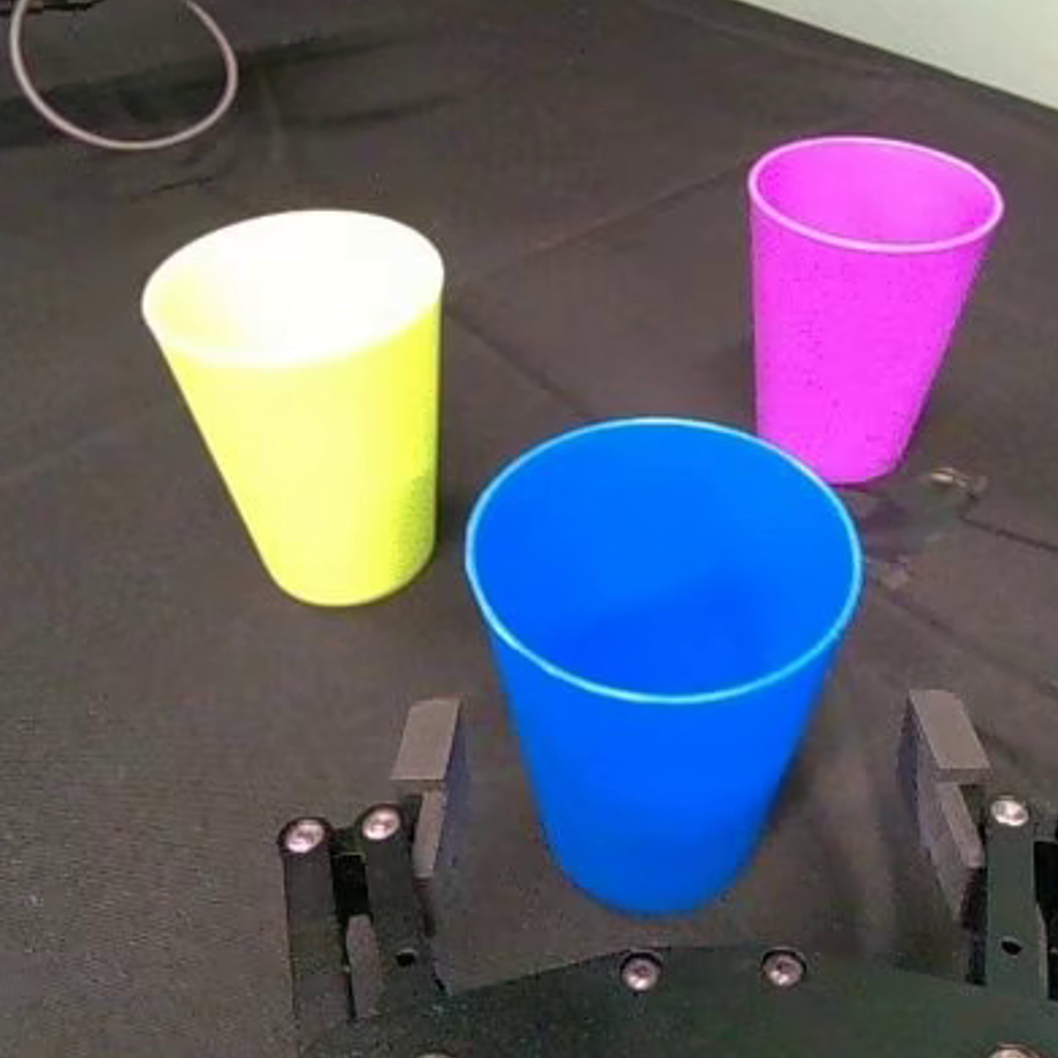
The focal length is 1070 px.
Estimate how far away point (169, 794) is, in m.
0.226
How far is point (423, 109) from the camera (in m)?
0.512
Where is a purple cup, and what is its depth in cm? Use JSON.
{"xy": [851, 271], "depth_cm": 25.4}
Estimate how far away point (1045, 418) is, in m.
0.332
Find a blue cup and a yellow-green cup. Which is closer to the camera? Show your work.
Blue cup: pixel (664, 569), depth ≈ 21.7 cm
Yellow-green cup: pixel (290, 323), depth ≈ 25.9 cm
Comparison: 21.7 < 25.9
Closer: blue cup
